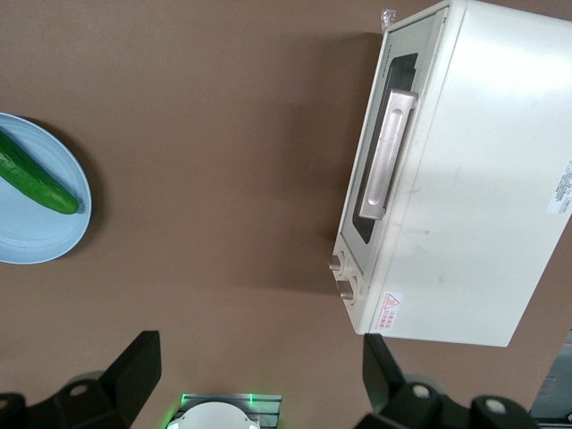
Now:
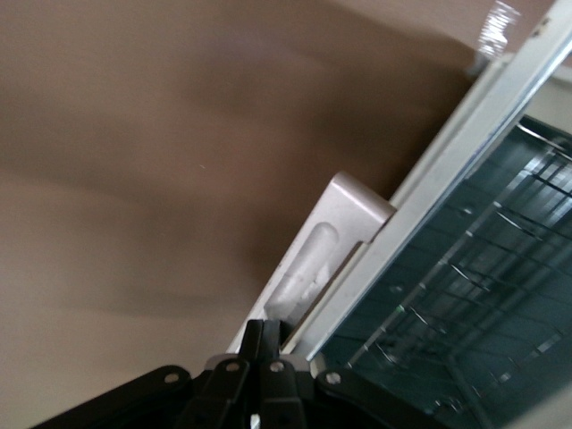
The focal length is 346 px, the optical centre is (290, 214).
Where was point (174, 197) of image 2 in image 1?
[253, 150]
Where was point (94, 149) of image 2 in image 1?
[214, 132]
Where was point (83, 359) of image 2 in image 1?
[219, 277]
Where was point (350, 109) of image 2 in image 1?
[329, 81]
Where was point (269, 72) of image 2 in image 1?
[284, 74]
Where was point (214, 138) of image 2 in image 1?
[266, 113]
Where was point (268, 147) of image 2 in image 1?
[294, 111]
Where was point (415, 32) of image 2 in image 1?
[347, 35]
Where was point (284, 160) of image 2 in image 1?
[304, 117]
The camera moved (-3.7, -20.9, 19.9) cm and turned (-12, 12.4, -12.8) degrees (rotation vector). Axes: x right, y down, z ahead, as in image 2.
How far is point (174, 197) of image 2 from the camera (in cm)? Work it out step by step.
Same point in image 1: (253, 150)
Lens distortion: small
Corrected for the turn = (253, 150) rotated by (12, -12.4, 12.8) degrees = (195, 50)
Disparity in y = 50 − 197 = -147 px
Pixels from centre = 50 − 214 = -164 px
Depth = (focal length × move down − pixels from centre × move ahead) / disparity = (346 × (-20.9) − (-164) × 19.9) / (-147) = (-7231.4 − (-3263.6)) / (-147) = -3967.8 / (-147) = 27.0 cm
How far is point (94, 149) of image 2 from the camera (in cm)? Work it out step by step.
Same point in image 1: (214, 132)
Lens distortion: small
Corrected for the turn = (214, 132) rotated by (12, -12.4, 12.8) degrees = (153, 14)
Disparity in y = 14 − 149 = -135 px
Pixels from centre = 14 − 214 = -200 px
Depth = (focal length × move down − pixels from centre × move ahead) / disparity = (346 × (-20.9) − (-200) × 19.9) / (-135) = (-7231.4 − (-3980)) / (-135) = -3251.4 / (-135) = 24.1 cm
